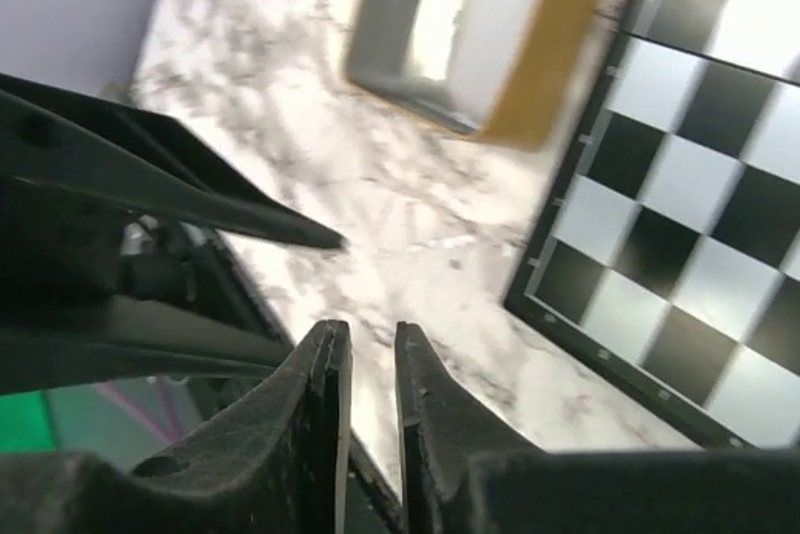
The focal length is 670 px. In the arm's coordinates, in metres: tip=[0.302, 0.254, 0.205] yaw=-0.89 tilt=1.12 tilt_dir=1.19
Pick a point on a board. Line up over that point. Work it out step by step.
Board: at (783, 261)
Going straight down, the gripper lands at: (687, 303)
Gap right in the image ≈ 0.037 m
Gap up in the image ≈ 0.017 m
Image right, in the arm's axes = (cos(yaw), sin(yaw)) = (cos(-0.89), sin(-0.89)) = (0.629, -0.777)
Image up, in the arm's axes = (-sin(yaw), cos(yaw)) = (0.777, 0.629)
Move = gap right · image right + gap up · image up = 0.037 · (0.629, -0.777) + 0.017 · (0.777, 0.629) = (0.036, -0.018) m
Goal = tip + move = (0.302, 0.254) + (0.036, -0.018) = (0.338, 0.236) m
Distance to move = √(0.036² + (-0.018)²) = 0.040 m
Lined up before moving (within 0.02 m)? 0.040 ≥ 0.02, so no
